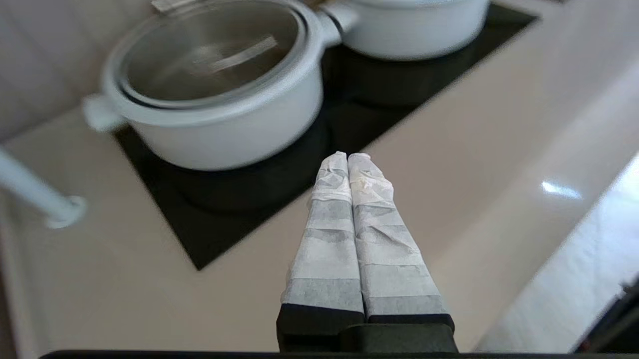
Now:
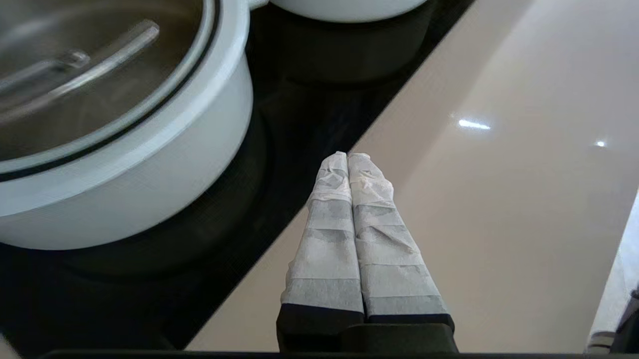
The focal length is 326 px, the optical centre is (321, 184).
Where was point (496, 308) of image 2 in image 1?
[469, 246]
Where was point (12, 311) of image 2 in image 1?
[166, 200]
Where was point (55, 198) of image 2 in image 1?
[212, 120]
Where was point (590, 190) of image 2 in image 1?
[571, 181]
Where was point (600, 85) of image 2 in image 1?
[604, 110]
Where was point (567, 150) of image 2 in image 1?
[558, 153]
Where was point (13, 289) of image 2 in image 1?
[168, 190]
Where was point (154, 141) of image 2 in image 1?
[262, 99]
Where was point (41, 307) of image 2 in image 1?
[180, 201]
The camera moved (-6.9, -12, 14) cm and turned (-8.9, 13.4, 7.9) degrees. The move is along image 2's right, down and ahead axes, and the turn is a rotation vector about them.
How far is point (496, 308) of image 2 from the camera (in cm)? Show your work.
In image 1: (469, 246)
Lens distortion: small
Without the rotation = (469, 246) rotated by (8.9, -13.4, -7.9) degrees = (386, 178)
Disparity in y = 178 - 308 = -130 px
Pixels from centre = 178 - 184 = -6 px
Depth = (focal length * move down - pixels from centre * move ahead) / disparity = (326 * (-12) - (-6) * 14) / (-130) = (-3912 - (-84)) / (-130) = -3828 / (-130) = 29.4 cm
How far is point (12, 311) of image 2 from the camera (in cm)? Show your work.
In image 1: (166, 200)
Lens distortion: small
Without the rotation = (166, 200) rotated by (8.9, -13.4, -7.9) degrees = (60, 178)
Disparity in y = 178 - 311 = -133 px
Pixels from centre = 178 - 184 = -6 px
Depth = (focal length * move down - pixels from centre * move ahead) / disparity = (326 * (-12) - (-6) * 14) / (-133) = (-3912 - (-84)) / (-133) = -3828 / (-133) = 28.8 cm
